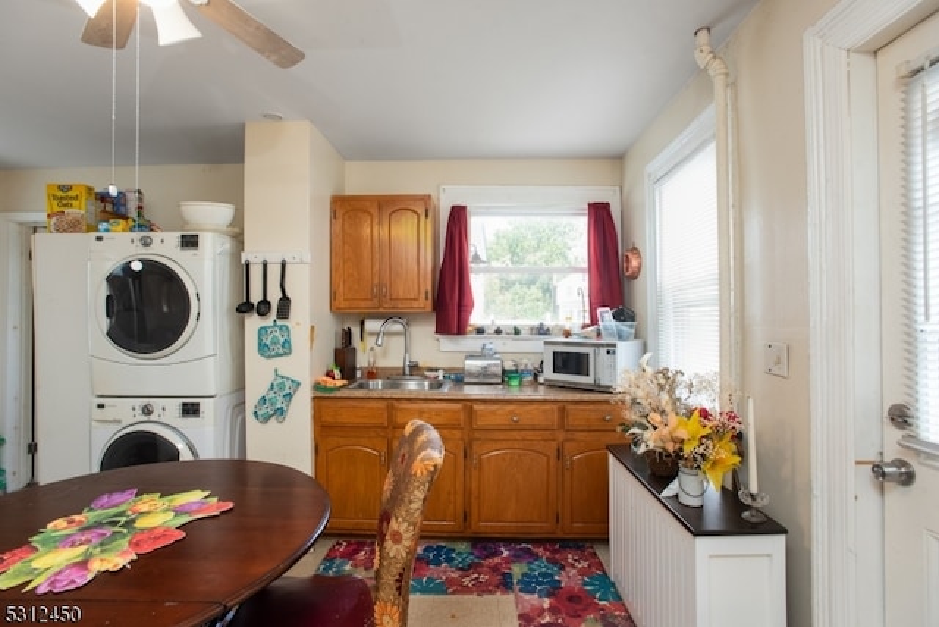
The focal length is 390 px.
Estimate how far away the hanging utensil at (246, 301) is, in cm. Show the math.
Endpoints: (248, 261), (239, 314)
Physical size ~ 32.2 cm
Size in the image = sqrt((248 - 239)**2 + (314 - 261)**2) = 54 px
Distance from the camera = focal length * physical size / size in the image = 390 * 32.2 / 54 = 232.6 cm
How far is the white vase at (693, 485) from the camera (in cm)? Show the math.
Endpoints: (691, 468), (691, 507)
Physical size ~ 13.0 cm
Size in the image = 507 - 468 = 39 px
Distance from the camera = focal length * physical size / size in the image = 390 * 13.0 / 39 = 130.0 cm
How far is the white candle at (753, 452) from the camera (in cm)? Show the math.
Endpoints: (750, 397), (753, 496)
Physical size ~ 29.8 cm
Size in the image = sqrt((753 - 750)**2 + (496 - 397)**2) = 99 px
Distance from the camera = focal length * physical size / size in the image = 390 * 29.8 / 99 = 117.4 cm
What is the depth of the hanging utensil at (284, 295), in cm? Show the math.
Endpoints: (285, 261), (280, 320)
Physical size ~ 35.7 cm
Size in the image = sqrt((285 - 280)**2 + (320 - 261)**2) = 59 px
Distance from the camera = focal length * physical size / size in the image = 390 * 35.7 / 59 = 236.0 cm
